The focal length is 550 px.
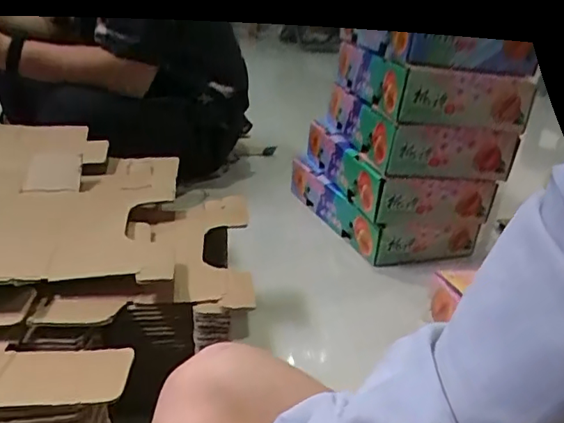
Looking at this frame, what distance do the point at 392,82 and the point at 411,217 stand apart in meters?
0.257

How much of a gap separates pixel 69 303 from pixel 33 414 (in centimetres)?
18.3

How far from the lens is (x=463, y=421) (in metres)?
0.235

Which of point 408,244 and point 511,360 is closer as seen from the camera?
point 511,360

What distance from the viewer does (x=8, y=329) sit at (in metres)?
0.488

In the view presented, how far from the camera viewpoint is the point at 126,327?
57.5 centimetres

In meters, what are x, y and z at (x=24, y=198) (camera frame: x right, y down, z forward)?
(-0.361, -0.018, 0.768)

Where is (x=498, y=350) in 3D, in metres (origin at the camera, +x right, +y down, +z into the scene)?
(0.093, 0.060, 0.235)

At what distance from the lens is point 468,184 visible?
3.390 feet

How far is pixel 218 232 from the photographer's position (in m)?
0.774

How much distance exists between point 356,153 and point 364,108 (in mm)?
93

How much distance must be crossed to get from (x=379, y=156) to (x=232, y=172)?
0.793 m

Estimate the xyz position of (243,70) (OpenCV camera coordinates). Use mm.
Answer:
(-120, -438, 1701)

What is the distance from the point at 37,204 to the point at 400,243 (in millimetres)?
654

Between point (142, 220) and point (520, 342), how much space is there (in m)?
0.584

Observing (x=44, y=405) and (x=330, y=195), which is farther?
(x=330, y=195)

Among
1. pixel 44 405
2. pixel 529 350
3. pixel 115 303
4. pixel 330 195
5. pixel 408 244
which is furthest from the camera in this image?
pixel 330 195

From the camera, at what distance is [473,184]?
3.408ft

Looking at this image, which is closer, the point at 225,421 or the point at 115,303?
the point at 225,421

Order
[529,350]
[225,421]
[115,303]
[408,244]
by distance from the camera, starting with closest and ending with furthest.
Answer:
[529,350]
[225,421]
[115,303]
[408,244]

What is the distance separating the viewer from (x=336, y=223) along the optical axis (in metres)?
1.264

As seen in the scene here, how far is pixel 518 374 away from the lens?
230mm

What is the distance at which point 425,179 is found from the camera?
40.05 inches
